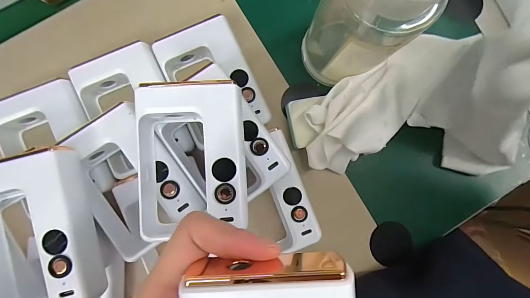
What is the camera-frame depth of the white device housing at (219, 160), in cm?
19.7
